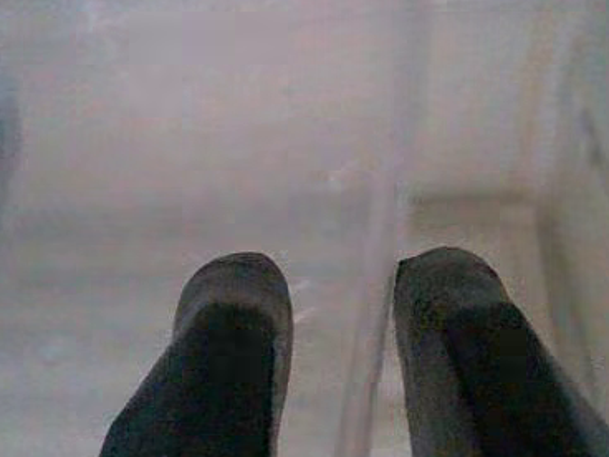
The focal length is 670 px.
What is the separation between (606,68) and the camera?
25.6 centimetres

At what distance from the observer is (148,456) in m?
0.060

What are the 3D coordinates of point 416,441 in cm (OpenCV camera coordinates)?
(1.3, 2.6, 8.1)

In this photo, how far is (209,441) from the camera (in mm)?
60

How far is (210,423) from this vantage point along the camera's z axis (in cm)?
6.2

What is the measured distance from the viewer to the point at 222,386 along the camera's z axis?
6.5 cm

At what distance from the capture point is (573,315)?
0.311 meters

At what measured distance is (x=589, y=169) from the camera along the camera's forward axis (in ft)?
0.945

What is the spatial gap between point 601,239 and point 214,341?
0.817 ft

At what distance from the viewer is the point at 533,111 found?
29.3cm

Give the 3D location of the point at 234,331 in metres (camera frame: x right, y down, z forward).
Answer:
(-0.008, 0.011, 0.073)

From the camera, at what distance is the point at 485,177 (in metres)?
0.331

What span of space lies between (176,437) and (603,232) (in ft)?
0.844

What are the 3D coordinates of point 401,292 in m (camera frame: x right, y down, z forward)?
(0.013, 0.009, 0.092)
